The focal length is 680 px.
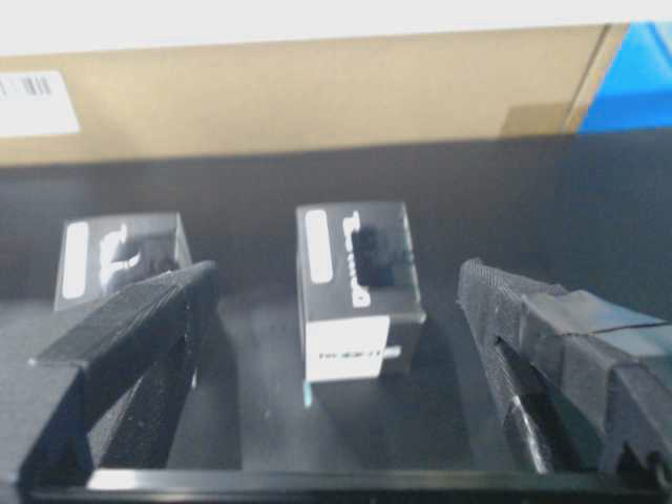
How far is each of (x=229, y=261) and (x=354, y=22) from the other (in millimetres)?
130

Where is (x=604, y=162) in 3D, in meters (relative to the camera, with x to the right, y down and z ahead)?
(0.157, -0.057, 0.393)

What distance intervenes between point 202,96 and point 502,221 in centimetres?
17.1

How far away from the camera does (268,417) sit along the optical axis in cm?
29.9

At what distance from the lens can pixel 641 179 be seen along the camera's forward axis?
0.387 metres

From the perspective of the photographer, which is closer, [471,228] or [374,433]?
[374,433]

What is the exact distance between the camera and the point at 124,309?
11.3cm

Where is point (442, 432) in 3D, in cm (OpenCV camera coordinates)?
(4.8, 7.4, 29.8)

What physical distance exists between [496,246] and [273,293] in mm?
119

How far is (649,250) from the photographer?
0.358 meters

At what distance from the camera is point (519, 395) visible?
135mm

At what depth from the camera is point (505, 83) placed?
36.4 centimetres

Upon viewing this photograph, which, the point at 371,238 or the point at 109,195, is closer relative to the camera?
the point at 371,238

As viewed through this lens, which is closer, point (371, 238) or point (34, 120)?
point (371, 238)

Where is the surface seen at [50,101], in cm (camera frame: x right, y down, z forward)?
(-14.1, -8.1, 34.3)

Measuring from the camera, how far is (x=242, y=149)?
385 millimetres

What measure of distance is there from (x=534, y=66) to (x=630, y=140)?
0.091 meters

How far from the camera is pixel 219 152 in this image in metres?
0.385

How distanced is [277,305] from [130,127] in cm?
12.7

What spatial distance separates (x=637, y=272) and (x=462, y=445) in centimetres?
13.6

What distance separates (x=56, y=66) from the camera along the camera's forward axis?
0.325 meters
